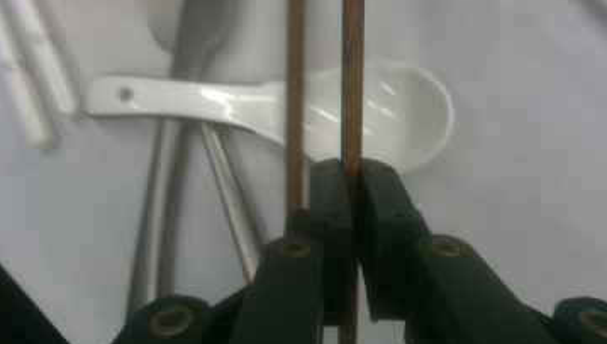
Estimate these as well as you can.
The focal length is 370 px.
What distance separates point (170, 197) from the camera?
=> Looks like 14.3 cm.
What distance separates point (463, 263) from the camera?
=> Looks like 6.4 cm.
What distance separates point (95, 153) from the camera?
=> Looks like 14.9 cm.
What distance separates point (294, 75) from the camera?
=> Looks like 14.0 cm.
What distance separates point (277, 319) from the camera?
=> Looks like 5.2 cm.
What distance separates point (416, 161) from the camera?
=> Looks like 12.4 cm.
